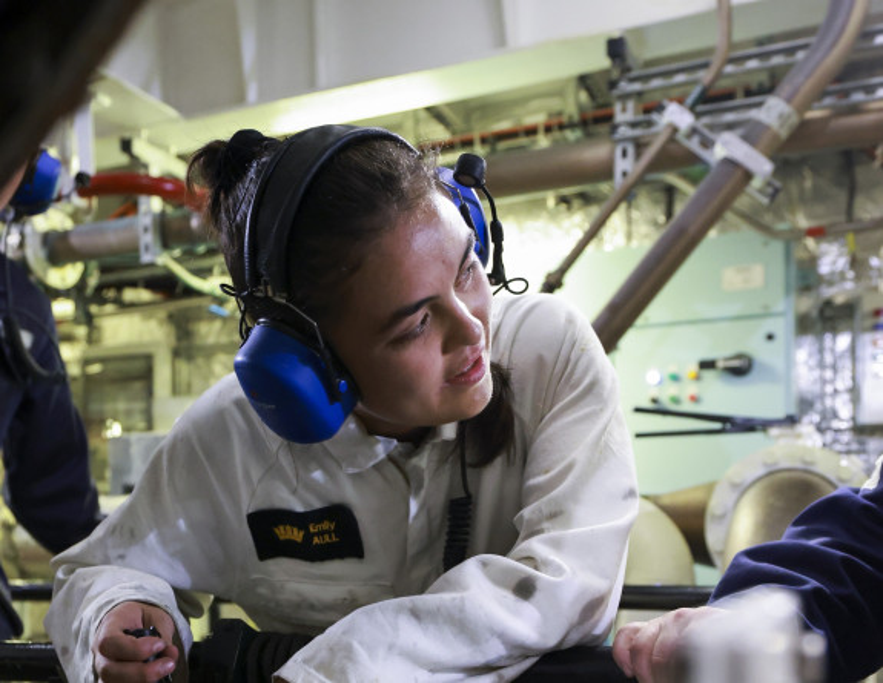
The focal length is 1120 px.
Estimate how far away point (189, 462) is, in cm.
106.7
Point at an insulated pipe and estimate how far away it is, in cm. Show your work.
Position in the image: (117, 238)
Edge pixels: (43, 247), (200, 226)
Apparent size = √((200 - 43)² + (247 - 226)²) = 158 px
True size ≈ 29.0 cm
Depth = focal length · true size / apparent size = 1120 · 29.0 / 158 = 205.6 cm
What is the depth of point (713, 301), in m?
1.946
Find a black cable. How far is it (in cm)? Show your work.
Position in the image: (458, 518)
Edge pixels: (453, 567), (464, 436)
Apparent size = √((464 - 453)² + (567 - 436)²) = 131 px
True size ≈ 11.6 cm
Depth = focal length · true size / apparent size = 1120 · 11.6 / 131 = 99.2 cm
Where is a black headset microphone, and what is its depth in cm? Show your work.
Position in the image: (473, 180)
Edge pixels: (467, 152), (504, 286)
Apparent size = √((504 - 467)² + (286 - 152)²) = 139 px
True size ≈ 12.5 cm
Depth = focal length · true size / apparent size = 1120 · 12.5 / 139 = 100.7 cm
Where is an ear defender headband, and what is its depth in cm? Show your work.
Position in the image: (280, 347)
Edge pixels: (277, 433), (341, 126)
Apparent size = √((341 - 277)² + (433 - 126)²) = 314 px
True size ≈ 26.0 cm
Depth = focal length · true size / apparent size = 1120 · 26.0 / 314 = 92.7 cm
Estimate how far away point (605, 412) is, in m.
0.979
